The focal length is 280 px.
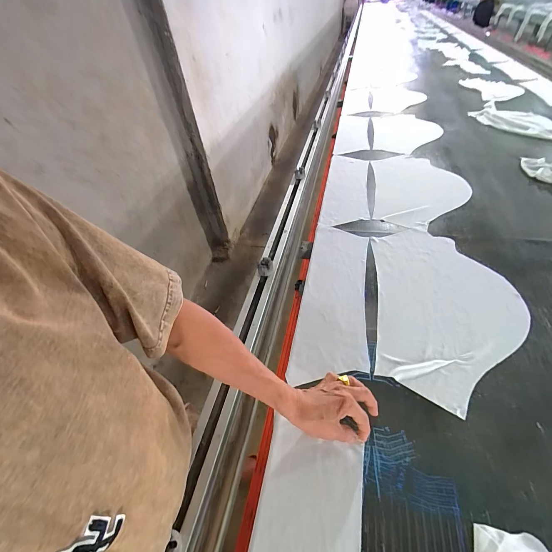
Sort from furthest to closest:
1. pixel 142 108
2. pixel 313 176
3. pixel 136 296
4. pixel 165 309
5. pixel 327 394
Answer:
pixel 142 108
pixel 313 176
pixel 327 394
pixel 165 309
pixel 136 296

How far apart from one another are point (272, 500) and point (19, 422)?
368 mm

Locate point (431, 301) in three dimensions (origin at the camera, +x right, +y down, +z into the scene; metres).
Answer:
(0.343, 0.056, 0.618)

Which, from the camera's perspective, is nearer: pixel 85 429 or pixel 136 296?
pixel 85 429

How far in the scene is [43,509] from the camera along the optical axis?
171 mm

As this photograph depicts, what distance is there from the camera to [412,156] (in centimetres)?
115.1

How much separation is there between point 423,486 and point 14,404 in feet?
1.574

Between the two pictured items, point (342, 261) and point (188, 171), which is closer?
point (342, 261)

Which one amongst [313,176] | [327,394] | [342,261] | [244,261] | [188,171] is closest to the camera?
[327,394]

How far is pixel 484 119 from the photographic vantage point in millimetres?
1406

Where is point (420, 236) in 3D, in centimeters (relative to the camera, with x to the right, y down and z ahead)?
(39.7, -10.8, 77.2)

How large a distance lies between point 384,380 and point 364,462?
13.9 centimetres

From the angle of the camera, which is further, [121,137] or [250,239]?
[250,239]

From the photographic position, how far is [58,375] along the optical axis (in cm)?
18.4

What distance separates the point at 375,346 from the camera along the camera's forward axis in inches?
21.58

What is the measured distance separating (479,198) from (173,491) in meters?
1.085

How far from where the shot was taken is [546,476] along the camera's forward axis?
15.47 inches

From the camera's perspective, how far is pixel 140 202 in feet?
3.975

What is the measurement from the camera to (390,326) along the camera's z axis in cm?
58.2

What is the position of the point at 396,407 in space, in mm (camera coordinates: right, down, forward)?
(203, 221, 470)

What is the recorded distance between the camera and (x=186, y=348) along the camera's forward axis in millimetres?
377

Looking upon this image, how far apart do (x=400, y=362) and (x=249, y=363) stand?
299mm

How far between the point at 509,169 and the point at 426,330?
894 mm
